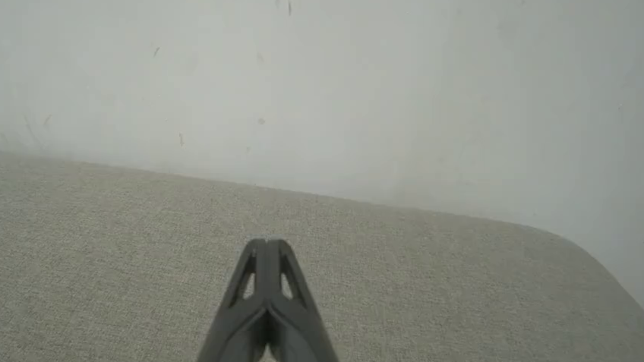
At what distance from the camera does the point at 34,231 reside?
31.0cm

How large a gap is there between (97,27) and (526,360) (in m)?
0.612

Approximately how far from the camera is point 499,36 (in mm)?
495

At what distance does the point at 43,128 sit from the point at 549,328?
730mm

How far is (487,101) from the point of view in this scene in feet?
1.766

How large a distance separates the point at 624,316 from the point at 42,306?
1.666 feet

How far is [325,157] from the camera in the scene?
0.587 meters

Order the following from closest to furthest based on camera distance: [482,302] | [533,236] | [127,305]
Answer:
[127,305] < [482,302] < [533,236]

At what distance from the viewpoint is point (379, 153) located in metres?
0.582

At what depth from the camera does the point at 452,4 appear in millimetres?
477

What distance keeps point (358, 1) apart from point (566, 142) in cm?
34.8

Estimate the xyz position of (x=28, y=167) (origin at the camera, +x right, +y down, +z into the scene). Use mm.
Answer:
(-358, -18, 410)

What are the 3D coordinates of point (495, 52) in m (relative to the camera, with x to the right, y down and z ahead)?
(0.214, -0.160, 0.505)

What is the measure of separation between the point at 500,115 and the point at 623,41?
0.509 feet

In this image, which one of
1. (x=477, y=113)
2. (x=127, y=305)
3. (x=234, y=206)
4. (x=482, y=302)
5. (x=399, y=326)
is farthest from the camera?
(x=477, y=113)

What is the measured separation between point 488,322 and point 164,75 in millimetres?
495

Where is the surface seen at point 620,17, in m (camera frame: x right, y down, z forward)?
(0.349, -0.192, 0.484)

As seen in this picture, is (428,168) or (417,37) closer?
(417,37)

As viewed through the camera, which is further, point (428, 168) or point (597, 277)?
point (428, 168)

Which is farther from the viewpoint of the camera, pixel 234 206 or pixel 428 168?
pixel 428 168

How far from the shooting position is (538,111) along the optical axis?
0.544m

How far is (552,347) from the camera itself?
12.43 inches

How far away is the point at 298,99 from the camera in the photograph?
0.539 metres
